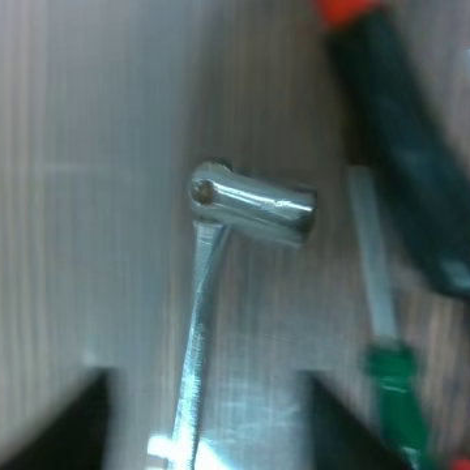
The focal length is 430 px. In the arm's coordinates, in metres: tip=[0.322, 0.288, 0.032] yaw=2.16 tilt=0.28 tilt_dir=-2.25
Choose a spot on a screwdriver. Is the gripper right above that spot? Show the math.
Screwdriver: at (391, 360)
Spot straight below the gripper: (220, 318)
Offset right in the picture ≈ 0.053 m
Offset up in the picture ≈ -0.010 m
Picture right, in the arm's axes = (cos(yaw), sin(yaw)) = (cos(2.16), sin(2.16)) = (-0.556, 0.831)
Picture up, in the arm's axes = (-sin(yaw), cos(yaw)) = (-0.831, -0.556)
Move = offset right × picture right + offset up × picture up = 0.053 × (-0.556, 0.831) + (-0.010) × (-0.831, -0.556) = (-0.021, 0.050) m
Target = tip + move = (0.322, 0.288) + (-0.021, 0.050) = (0.301, 0.338) m
Distance to move = √((-0.021)² + 0.050²) = 0.054 m
Lined up (within 0.02 m)? 0.054 ≥ 0.02, so no
